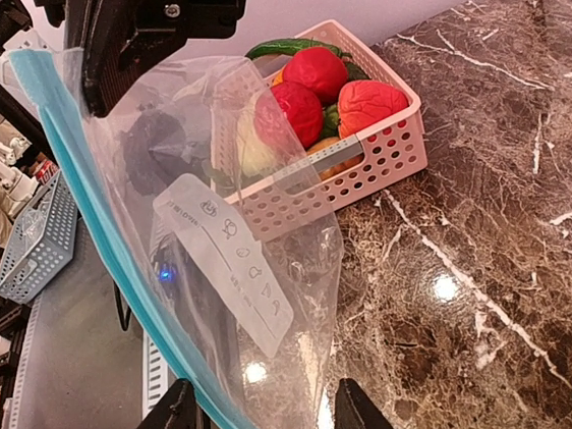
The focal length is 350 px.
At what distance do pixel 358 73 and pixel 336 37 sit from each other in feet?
0.314

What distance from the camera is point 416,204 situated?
1.020 feet

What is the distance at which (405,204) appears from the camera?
31.7 cm

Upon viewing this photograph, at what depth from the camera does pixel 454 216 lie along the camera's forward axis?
0.283 m

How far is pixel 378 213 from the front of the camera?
32.6cm

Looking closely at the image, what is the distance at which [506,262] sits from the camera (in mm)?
236

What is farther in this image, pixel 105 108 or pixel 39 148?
pixel 39 148

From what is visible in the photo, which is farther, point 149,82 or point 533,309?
point 533,309

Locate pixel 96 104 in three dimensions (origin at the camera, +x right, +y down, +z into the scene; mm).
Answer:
(-52, -31, 84)

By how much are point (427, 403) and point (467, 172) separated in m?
0.208

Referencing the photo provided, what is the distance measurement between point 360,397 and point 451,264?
0.214m

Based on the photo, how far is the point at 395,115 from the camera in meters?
0.270

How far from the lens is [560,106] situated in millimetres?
283

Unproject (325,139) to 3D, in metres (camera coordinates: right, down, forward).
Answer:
(0.041, -0.077, 0.352)

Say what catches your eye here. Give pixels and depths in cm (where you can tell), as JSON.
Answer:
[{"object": "zipper", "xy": [68, 147], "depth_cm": 6.3}, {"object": "zip-top bag", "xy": [204, 157]}]

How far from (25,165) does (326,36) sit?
1198 millimetres

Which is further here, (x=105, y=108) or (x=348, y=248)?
(x=348, y=248)

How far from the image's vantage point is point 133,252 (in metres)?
0.078
